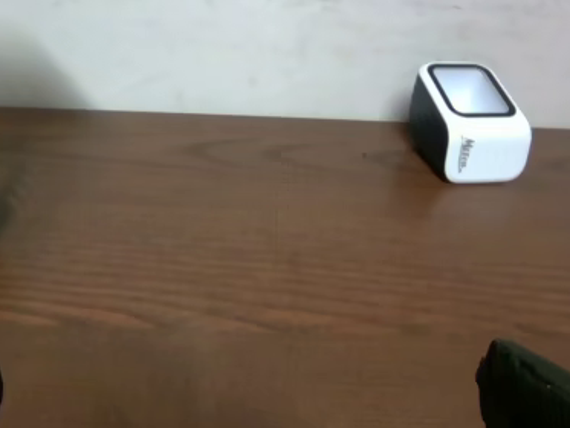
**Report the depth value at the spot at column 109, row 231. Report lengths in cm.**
39.5 centimeters

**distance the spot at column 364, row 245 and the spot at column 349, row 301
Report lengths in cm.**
6.9 centimeters

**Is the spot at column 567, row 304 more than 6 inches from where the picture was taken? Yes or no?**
Yes

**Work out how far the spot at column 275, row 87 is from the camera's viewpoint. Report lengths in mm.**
591 millimeters

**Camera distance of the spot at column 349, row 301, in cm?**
35.9 centimeters

